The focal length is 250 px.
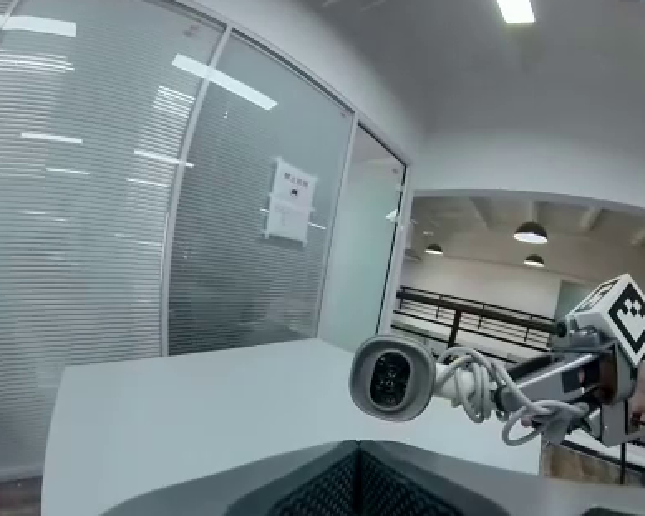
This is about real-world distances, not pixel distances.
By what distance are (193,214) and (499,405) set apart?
1.35m

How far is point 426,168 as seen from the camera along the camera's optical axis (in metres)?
2.50

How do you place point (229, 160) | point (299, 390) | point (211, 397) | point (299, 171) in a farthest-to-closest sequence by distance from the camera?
point (299, 171) > point (229, 160) > point (299, 390) > point (211, 397)

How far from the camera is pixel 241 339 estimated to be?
139.7 centimetres

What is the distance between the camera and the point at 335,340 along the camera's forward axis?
1993 mm

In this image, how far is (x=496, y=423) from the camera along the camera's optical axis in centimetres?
47.3

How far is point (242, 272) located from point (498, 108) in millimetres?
2765

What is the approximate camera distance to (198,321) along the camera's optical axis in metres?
1.23

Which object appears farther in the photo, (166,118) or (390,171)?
(390,171)

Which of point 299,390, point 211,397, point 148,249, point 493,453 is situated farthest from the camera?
point 148,249

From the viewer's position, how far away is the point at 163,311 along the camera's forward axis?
110.0cm

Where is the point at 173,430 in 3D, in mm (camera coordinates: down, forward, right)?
(312, 378, -303)

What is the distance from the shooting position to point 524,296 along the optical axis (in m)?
4.03

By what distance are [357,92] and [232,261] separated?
159.6cm

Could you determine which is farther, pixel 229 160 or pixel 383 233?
pixel 383 233

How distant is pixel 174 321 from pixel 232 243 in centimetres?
49.7

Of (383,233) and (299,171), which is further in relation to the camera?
(383,233)

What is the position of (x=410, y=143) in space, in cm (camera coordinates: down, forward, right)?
(-119.6, 243.0, 85.2)

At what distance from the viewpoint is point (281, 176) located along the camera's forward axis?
1508mm

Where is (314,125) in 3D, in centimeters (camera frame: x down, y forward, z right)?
(-87.8, 163.2, -6.8)

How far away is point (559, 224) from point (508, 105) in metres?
3.29

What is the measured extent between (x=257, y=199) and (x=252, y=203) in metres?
0.04

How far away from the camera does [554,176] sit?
157.9 cm
